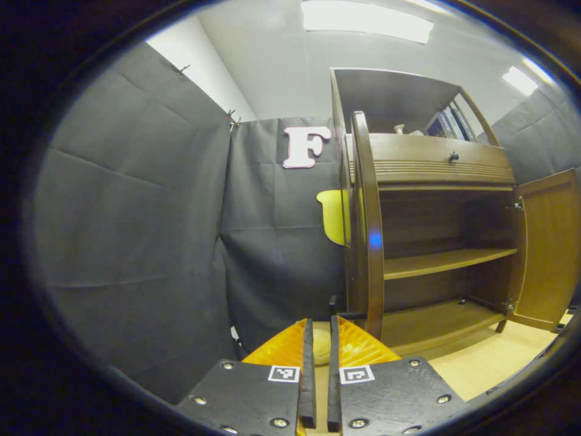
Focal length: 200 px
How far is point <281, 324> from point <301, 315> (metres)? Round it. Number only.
0.06
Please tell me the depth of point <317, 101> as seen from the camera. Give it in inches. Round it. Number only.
41
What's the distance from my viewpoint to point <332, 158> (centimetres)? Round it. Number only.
47
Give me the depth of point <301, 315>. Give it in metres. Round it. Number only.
0.40
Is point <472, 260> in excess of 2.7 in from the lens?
Yes.
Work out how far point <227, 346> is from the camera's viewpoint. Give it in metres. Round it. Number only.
0.34
